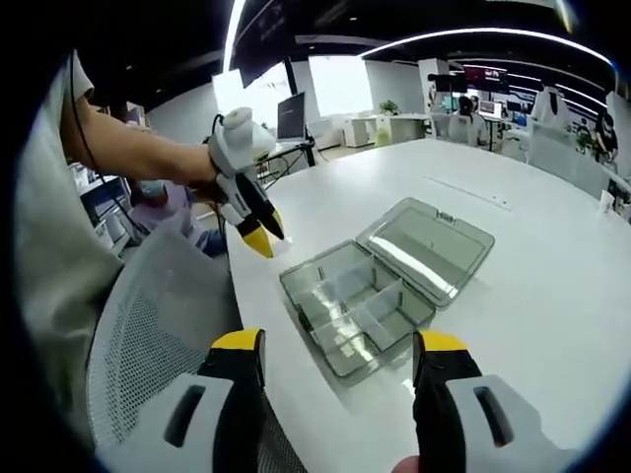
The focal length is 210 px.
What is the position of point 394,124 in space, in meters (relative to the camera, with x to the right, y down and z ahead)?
(1.114, -2.018, 3.135)

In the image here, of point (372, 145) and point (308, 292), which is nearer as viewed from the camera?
point (308, 292)

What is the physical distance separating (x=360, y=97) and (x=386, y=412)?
5271mm

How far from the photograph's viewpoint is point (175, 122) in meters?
2.66

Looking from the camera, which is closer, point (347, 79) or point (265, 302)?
point (265, 302)

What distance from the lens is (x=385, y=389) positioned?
16.3 centimetres

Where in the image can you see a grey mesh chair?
(168, 325)

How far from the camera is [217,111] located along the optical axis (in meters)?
2.94

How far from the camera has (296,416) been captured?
0.15 meters

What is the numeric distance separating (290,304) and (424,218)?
0.23 metres

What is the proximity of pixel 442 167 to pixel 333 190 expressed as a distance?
416 millimetres

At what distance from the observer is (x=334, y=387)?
175 mm

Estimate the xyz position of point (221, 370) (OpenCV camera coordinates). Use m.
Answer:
(-0.045, 0.054, 0.064)

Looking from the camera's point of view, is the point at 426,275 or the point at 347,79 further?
the point at 347,79

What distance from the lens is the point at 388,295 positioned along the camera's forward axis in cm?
21.3

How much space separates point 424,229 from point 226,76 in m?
4.42

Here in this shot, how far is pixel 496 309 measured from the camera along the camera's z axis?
0.640ft

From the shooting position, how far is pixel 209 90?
2.65 meters
